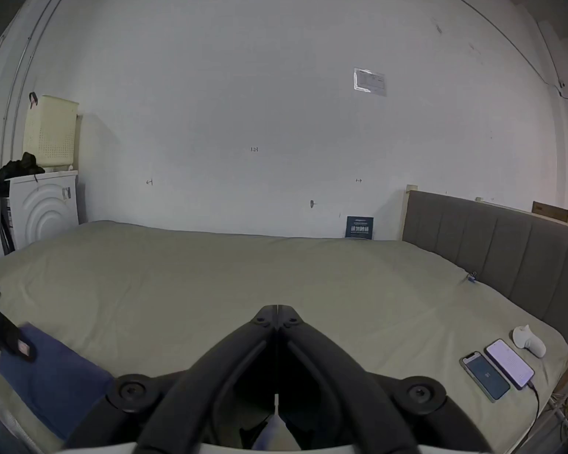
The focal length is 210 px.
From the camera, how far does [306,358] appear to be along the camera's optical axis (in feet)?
0.222

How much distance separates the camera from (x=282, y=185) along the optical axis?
112.0 centimetres

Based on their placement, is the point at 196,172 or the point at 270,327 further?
the point at 196,172

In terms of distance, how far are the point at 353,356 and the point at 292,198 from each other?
2.944ft

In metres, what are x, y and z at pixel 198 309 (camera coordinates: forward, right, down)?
(0.455, -0.203, 0.201)

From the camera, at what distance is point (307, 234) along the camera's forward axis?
119.4cm

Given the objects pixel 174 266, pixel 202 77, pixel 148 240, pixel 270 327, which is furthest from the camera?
pixel 202 77

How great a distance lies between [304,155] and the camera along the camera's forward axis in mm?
1089

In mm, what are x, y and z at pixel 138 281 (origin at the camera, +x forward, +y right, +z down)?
(514, -431, 169)

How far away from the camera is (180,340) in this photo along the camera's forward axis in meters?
0.345

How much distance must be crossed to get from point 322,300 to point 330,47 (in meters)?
1.344

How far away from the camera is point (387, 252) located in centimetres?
89.6

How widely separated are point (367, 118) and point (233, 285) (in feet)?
3.696

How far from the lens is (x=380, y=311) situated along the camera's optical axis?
48.3 centimetres

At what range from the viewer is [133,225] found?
3.478ft

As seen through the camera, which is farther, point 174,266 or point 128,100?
point 128,100

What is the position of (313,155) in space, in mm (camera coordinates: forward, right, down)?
(1092, 165, -390)

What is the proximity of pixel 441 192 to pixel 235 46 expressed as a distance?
1.651m

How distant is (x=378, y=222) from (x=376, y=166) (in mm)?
337

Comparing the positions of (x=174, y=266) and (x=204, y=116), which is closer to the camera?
(x=174, y=266)

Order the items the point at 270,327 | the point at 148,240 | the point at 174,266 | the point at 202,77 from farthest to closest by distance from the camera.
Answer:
the point at 202,77 → the point at 148,240 → the point at 174,266 → the point at 270,327

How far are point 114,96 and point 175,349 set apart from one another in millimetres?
1544

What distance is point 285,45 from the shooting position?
0.915 m
